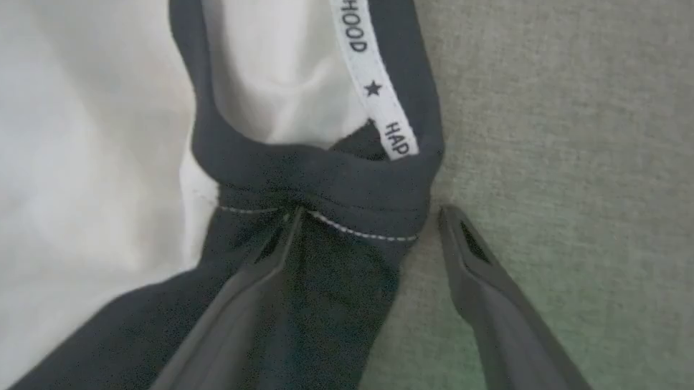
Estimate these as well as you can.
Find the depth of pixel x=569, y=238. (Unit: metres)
The estimated depth of pixel x=569, y=238 from the camera is 0.101m.
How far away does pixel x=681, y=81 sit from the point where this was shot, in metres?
Pixel x=681, y=81 is at a depth of 0.104m.
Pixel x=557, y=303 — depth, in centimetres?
The range from the camera to pixel x=557, y=303 is 9.9cm.
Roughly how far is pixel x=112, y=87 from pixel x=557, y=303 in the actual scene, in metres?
The Euclidean distance from pixel x=112, y=87 to pixel x=557, y=303 measures 0.151m.
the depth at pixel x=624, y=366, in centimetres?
From the viewpoint of this photo, pixel x=624, y=366 is 9.5cm away.
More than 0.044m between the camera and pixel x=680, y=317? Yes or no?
yes
